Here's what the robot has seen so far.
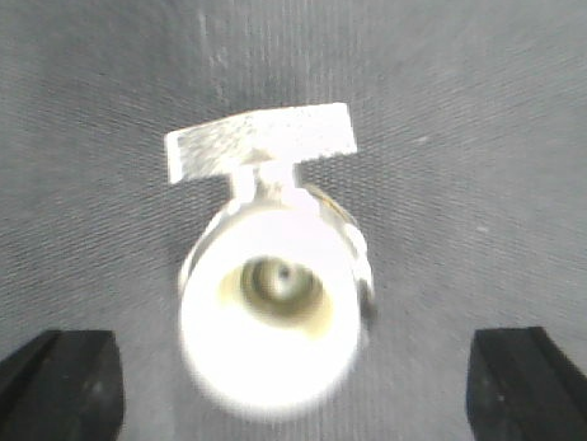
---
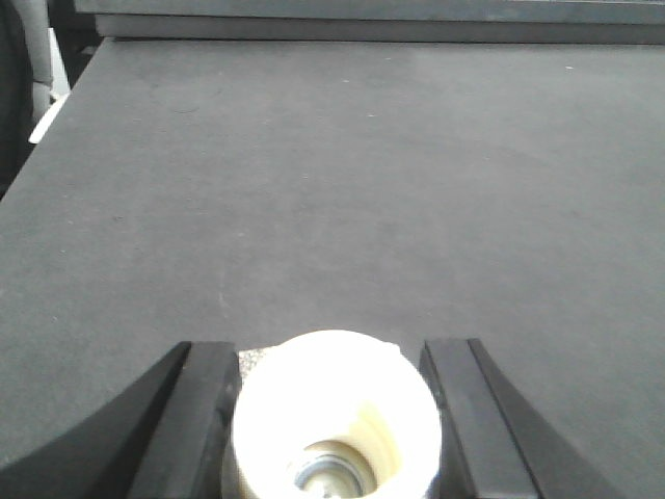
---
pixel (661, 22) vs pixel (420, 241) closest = pixel (420, 241)
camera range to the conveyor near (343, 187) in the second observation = 58.9 cm
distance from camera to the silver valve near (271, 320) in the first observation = 14.7 cm
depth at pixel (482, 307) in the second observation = 45.0 cm
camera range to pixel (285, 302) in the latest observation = 45.2 cm
